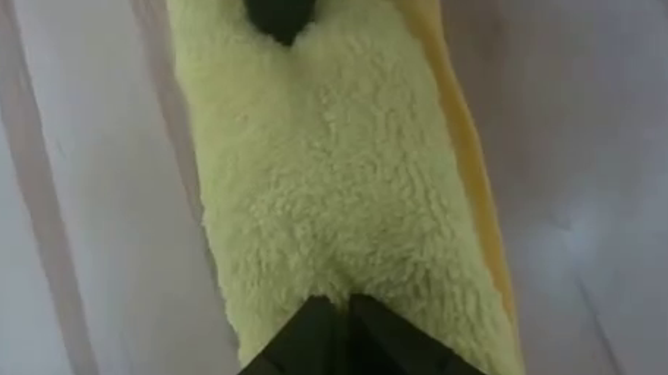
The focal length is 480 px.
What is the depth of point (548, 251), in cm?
11.4
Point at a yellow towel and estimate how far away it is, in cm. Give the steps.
Location: (342, 217)
Opposite edges: (203, 202), (479, 153)
Span in the image = sqrt((479 - 203)^2 + (202 - 153)^2) = 280 px
True span ≈ 6.6 cm
Distance = focal length * true span / span in the image = 480 * 6.6 / 280 = 11.3 cm
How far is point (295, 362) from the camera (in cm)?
7.1
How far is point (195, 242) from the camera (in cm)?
13.9
